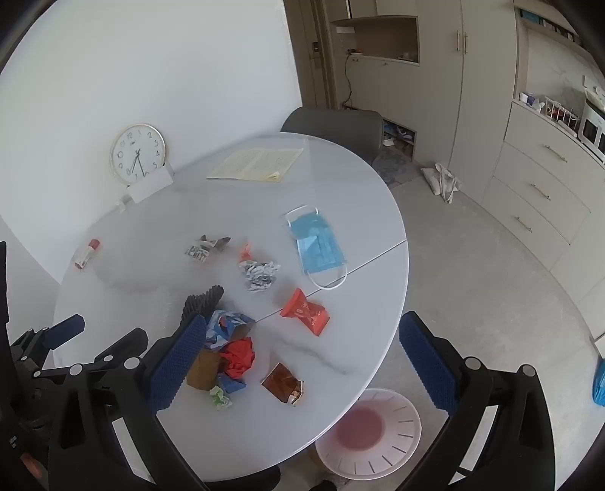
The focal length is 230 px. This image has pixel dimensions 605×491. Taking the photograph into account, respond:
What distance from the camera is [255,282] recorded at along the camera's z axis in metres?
0.419

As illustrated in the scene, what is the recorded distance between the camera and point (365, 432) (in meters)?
0.527

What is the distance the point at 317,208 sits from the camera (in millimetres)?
562

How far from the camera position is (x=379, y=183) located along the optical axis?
593mm

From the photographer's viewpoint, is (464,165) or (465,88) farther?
(464,165)

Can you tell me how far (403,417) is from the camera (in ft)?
1.488

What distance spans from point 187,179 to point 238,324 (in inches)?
26.70

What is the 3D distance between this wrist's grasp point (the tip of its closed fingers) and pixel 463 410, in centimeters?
9.8

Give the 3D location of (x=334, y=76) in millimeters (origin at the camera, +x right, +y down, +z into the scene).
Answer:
(376, -1997, 2137)

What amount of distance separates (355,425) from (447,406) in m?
0.694

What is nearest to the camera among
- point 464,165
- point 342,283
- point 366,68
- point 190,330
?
point 190,330

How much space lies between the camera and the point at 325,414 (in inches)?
10.98

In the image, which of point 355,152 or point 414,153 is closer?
point 355,152

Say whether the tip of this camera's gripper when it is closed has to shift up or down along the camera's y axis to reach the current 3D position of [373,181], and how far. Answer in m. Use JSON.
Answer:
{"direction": "up", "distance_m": 0.223}

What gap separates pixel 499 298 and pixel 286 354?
54.01 inches

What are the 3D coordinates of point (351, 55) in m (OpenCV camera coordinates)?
(0.507, -1.976, 1.735)

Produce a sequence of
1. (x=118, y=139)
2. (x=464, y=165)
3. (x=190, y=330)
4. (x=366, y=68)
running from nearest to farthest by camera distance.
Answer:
(x=190, y=330)
(x=118, y=139)
(x=464, y=165)
(x=366, y=68)

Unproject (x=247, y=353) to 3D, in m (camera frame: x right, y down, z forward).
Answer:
(-0.081, 0.157, 0.318)

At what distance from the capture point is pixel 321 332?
0.365 metres

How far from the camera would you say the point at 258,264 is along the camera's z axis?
42.5 cm

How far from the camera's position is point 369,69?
1.678 m

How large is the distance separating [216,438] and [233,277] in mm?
319

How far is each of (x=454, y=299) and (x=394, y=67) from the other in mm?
1873

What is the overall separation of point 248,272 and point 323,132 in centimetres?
70.1

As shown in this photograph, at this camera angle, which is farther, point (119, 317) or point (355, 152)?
point (355, 152)

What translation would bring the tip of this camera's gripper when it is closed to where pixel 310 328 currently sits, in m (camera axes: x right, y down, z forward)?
(0.013, 0.094, 0.238)

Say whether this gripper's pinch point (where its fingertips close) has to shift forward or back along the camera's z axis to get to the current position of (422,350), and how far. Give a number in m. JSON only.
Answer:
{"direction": "back", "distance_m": 0.046}
